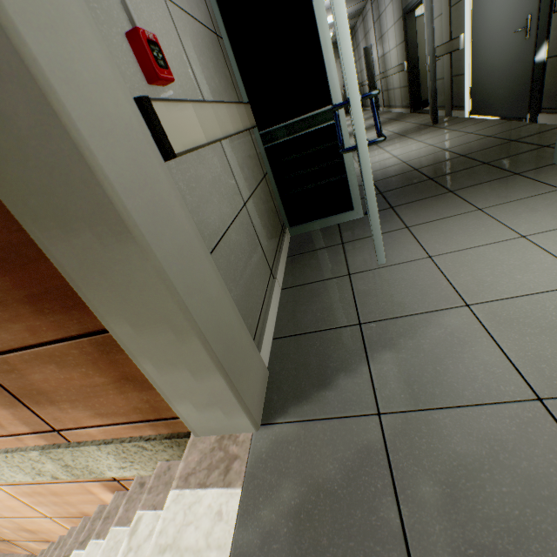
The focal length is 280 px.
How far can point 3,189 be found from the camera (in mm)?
676

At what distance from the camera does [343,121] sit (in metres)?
2.23

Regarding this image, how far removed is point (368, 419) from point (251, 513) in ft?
1.62

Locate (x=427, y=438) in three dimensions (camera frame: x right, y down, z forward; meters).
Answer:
(0.49, 0.52, 0.91)

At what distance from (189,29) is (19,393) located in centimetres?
193

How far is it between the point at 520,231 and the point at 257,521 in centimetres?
200

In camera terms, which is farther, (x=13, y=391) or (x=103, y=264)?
(x=13, y=391)

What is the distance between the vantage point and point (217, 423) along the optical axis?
112 centimetres

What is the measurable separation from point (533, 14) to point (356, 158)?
246 centimetres

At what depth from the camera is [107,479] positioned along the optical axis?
62.8 inches

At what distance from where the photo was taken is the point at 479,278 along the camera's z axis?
1445 millimetres

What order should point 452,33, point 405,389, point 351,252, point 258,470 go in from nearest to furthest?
point 258,470 < point 405,389 < point 351,252 < point 452,33

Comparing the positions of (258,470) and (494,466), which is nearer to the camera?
(494,466)

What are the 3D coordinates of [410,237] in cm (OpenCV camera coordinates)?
(96, -30, 202)

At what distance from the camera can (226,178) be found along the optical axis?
149cm

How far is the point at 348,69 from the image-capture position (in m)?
1.32

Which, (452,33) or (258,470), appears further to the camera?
(452,33)

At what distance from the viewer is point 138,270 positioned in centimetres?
76

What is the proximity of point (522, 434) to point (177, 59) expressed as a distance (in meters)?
1.89

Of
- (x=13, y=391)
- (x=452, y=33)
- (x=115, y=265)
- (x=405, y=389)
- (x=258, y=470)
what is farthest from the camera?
(x=452, y=33)

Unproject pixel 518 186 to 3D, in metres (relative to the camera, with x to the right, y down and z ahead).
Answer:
(1.84, -0.71, 2.14)

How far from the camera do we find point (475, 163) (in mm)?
2854

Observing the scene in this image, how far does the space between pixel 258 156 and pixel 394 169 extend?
2.13 meters
